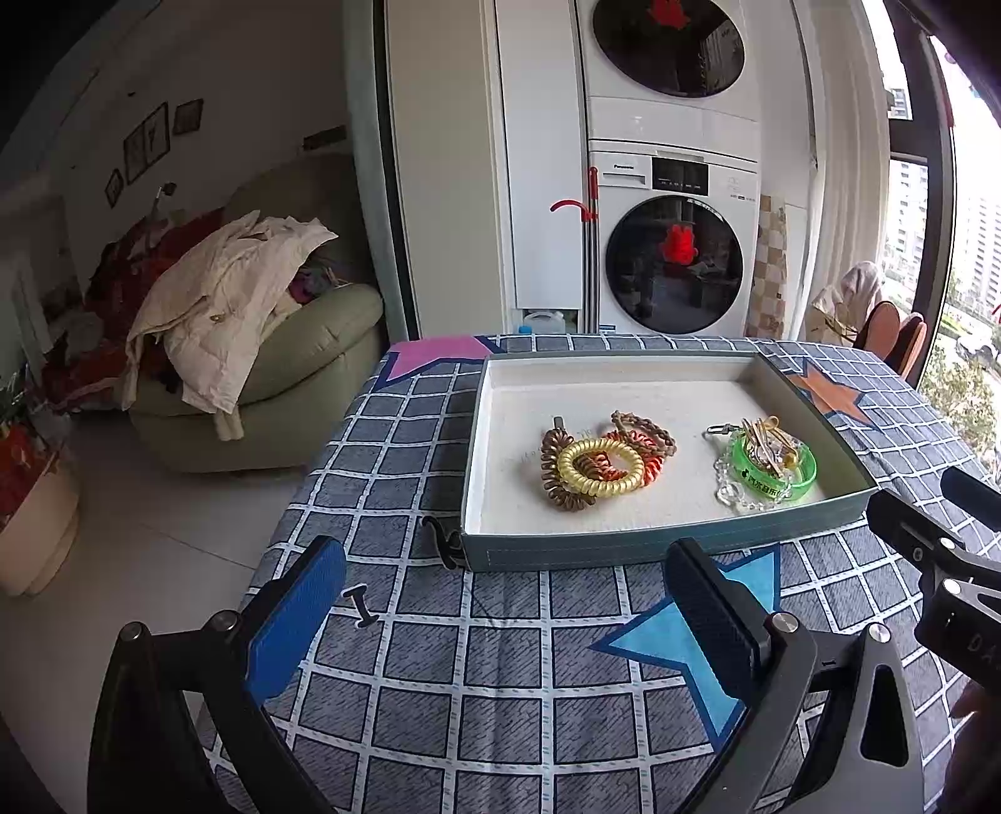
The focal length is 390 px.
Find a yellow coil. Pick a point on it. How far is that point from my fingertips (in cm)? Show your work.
Where the fingertips would meet: at (504, 529), depth ≈ 13.1 cm
Yellow coil: at (582, 484), depth ≈ 23.1 cm
Ahead = object depth - fingertip depth = 23.1 - 13.1 = 10.0 cm
Right of the fingertips ≈ 4.7 cm
Down from the fingertips ≈ 0.0 cm
Distance = √(ahead² + right² + down²) = √(10.0² + 4.7² + 0.0²) = 11.0 cm
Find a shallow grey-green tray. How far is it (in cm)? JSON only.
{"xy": [693, 397], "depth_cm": 34.0}
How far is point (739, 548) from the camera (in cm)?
20.3
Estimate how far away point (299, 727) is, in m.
0.132
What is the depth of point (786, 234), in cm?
102.0
